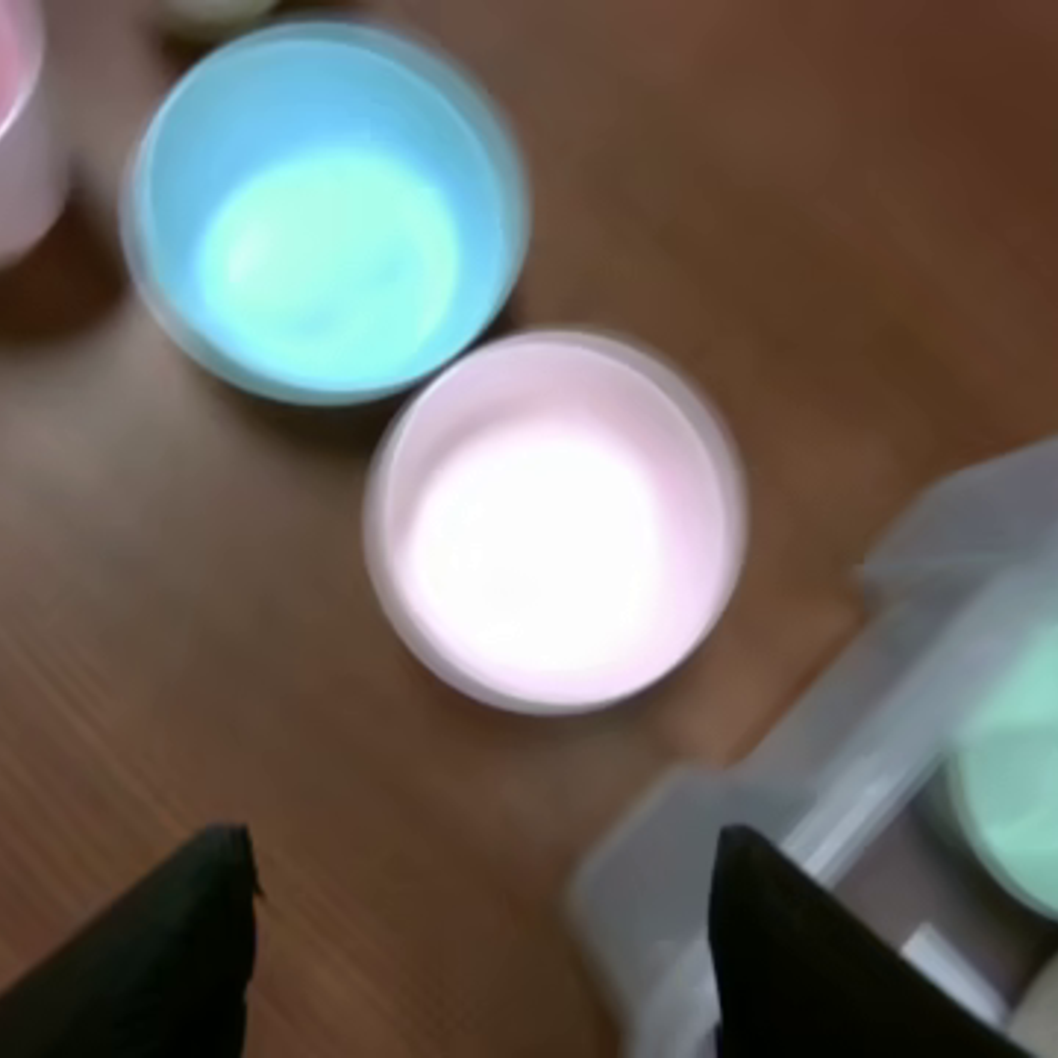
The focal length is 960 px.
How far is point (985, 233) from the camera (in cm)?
40.2
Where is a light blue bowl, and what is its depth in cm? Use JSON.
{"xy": [327, 186], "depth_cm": 34.8}
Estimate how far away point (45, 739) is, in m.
0.314
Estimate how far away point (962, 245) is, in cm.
39.9
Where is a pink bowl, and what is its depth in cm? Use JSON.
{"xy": [556, 524], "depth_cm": 35.1}
